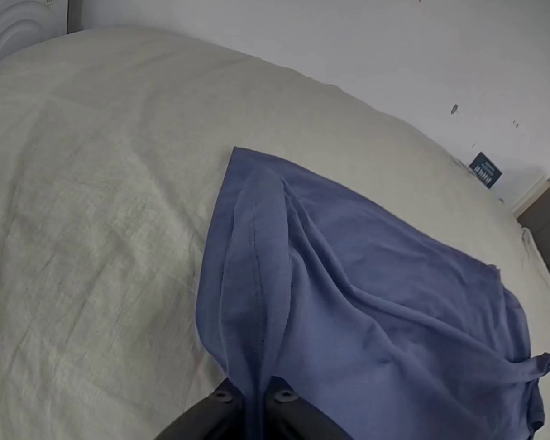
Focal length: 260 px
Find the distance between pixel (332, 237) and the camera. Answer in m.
Approximately 0.256m.

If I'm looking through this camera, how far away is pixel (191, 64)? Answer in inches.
Approximately 19.8in.

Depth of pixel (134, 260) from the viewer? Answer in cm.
Approximately 17.5cm.

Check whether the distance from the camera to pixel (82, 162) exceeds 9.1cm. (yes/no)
Yes.

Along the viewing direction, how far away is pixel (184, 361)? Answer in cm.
Approximately 14.2cm.

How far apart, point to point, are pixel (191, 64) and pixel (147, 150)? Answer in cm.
Approximately 37.7cm.

